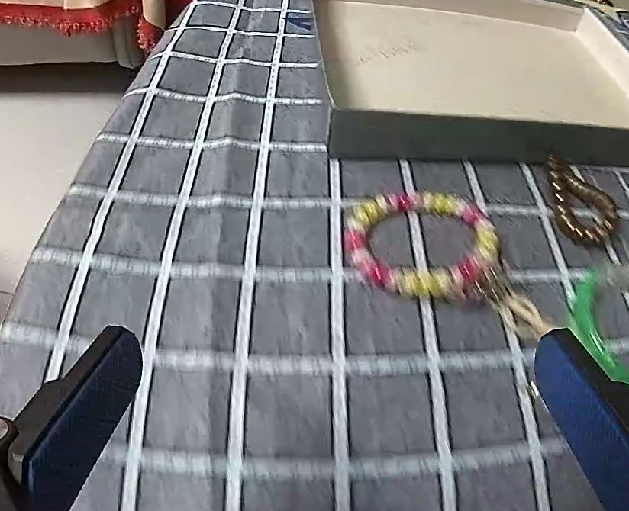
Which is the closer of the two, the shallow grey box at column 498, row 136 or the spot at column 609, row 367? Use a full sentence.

Of the spot at column 609, row 367 and the shallow grey box at column 498, row 136, the one nearer the lens is the spot at column 609, row 367.

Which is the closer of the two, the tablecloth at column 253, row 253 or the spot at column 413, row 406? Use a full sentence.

Of the spot at column 413, row 406 and the tablecloth at column 253, row 253, the one nearer the lens is the spot at column 413, row 406.

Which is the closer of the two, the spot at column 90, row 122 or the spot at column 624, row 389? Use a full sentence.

Of the spot at column 624, row 389 and the spot at column 90, row 122, the one nearer the lens is the spot at column 624, row 389.

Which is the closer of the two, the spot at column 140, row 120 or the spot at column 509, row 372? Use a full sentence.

Of the spot at column 509, row 372 and the spot at column 140, row 120, the one nearer the lens is the spot at column 509, row 372.

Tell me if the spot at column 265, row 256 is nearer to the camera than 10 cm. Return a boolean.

False

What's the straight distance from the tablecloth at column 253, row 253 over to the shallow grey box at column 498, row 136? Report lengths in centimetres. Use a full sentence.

A straight line from the tablecloth at column 253, row 253 to the shallow grey box at column 498, row 136 would be 14.9 cm long.

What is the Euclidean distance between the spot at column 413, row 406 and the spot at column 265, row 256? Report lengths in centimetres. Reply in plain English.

Straight-line distance, the spot at column 413, row 406 to the spot at column 265, row 256: 9.4 cm.

